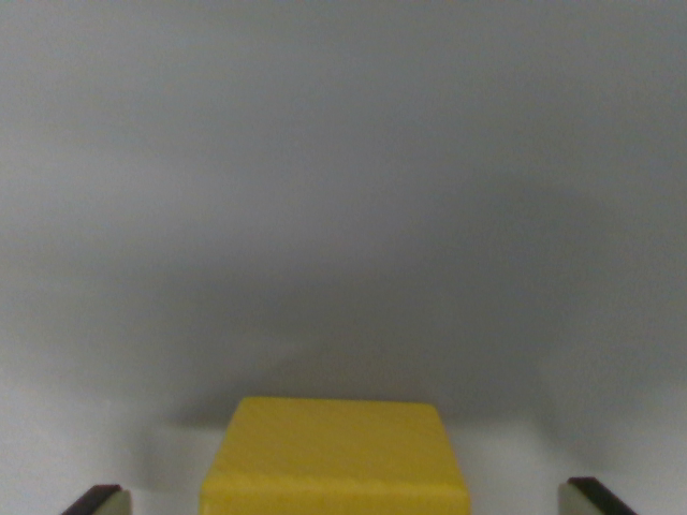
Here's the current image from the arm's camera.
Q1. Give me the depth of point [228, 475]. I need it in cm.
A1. 10.6

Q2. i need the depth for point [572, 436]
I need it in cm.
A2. 14.8

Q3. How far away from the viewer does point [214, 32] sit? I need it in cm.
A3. 13.9

